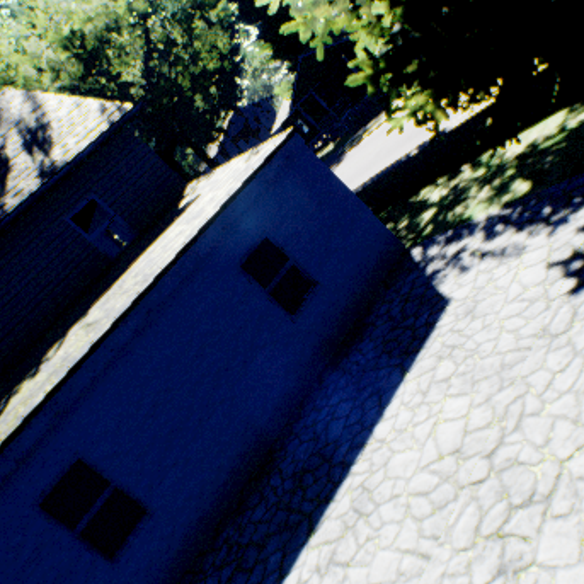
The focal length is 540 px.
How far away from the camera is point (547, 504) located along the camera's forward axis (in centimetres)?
440

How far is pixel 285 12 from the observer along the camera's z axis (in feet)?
169

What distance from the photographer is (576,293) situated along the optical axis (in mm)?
6096

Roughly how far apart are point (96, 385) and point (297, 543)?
158 inches

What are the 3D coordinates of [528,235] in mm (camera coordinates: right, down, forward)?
(3420, -815, 7910)

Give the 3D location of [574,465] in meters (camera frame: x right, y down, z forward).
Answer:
(2.31, 1.42, 4.47)

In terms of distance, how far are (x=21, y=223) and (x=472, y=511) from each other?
40.1ft

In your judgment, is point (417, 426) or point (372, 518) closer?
point (372, 518)

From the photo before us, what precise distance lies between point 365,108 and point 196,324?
2905cm

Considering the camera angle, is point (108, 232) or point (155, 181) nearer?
point (155, 181)

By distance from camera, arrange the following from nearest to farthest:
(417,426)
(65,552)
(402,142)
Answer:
(417,426) → (65,552) → (402,142)

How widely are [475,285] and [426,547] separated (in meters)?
4.15

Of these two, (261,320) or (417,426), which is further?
(261,320)

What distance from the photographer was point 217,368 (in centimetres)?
948

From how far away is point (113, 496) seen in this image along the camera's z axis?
861 centimetres

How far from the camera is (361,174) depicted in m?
23.4

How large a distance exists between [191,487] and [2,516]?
2746 millimetres

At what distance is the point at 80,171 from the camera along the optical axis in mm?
14095

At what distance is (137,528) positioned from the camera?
333 inches

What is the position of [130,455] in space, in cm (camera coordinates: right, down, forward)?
(-256, 258, 859)

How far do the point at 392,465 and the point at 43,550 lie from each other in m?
5.27

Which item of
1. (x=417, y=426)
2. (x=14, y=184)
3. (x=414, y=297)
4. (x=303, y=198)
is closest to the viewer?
(x=417, y=426)

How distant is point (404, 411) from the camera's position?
7.07m
